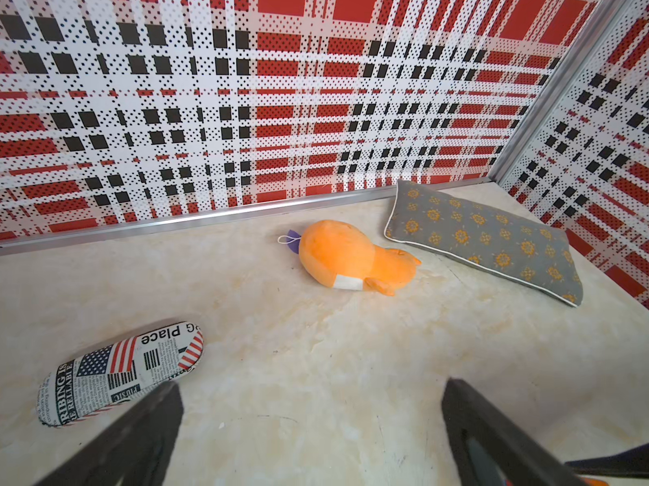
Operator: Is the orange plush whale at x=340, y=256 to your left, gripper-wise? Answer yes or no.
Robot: No
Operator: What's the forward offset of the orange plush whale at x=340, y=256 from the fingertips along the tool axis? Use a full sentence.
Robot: Depth-wise, along the approach, the orange plush whale at x=340, y=256 lies in front of the fingers by 11in.
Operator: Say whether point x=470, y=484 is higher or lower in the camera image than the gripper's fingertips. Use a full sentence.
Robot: In the camera image, point x=470, y=484 appears lower than the gripper's fingertips.
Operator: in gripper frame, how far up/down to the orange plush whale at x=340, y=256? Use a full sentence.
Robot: The up/down move of the end effector in its own frame that lines it up with the orange plush whale at x=340, y=256 is 4in down.
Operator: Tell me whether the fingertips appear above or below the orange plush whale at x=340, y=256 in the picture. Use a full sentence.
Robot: In the picture, the fingertips are below the orange plush whale at x=340, y=256.
